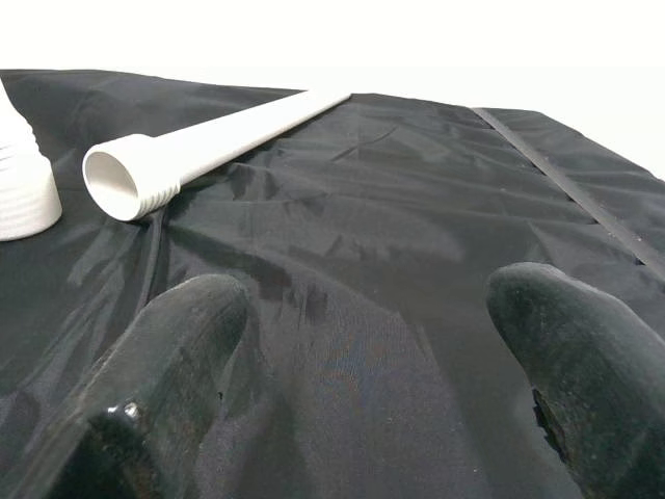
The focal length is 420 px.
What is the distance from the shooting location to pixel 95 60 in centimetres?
56.7

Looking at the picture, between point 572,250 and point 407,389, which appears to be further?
point 572,250

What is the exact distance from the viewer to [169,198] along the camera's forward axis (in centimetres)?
28.9

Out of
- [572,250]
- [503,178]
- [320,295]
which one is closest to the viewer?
[320,295]

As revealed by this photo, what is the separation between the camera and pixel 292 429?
0.552 ft

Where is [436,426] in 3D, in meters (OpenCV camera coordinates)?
(0.042, 0.075, 0.172)

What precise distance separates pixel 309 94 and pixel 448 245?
0.958 feet

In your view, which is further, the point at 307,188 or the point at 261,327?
the point at 307,188

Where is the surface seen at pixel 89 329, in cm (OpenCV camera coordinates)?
(-12.2, 4.2, 20.6)

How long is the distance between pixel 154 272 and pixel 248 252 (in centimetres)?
5.6

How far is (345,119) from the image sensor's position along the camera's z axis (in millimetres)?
490

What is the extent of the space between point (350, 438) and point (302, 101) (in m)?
0.377

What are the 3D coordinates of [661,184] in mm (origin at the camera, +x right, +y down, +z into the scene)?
(296, -54, 378)

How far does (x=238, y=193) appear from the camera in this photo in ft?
1.051

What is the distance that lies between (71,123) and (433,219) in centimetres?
36.2

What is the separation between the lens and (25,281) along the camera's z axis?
0.231 meters

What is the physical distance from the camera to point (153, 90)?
0.505m

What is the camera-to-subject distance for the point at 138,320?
0.073 meters

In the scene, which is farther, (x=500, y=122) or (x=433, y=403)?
(x=500, y=122)

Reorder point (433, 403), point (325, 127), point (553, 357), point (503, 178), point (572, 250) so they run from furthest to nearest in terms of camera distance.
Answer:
point (325, 127)
point (503, 178)
point (572, 250)
point (433, 403)
point (553, 357)

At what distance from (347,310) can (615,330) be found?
16.2 cm

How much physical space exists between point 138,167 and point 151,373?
9.16 inches

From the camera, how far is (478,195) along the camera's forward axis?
339 mm
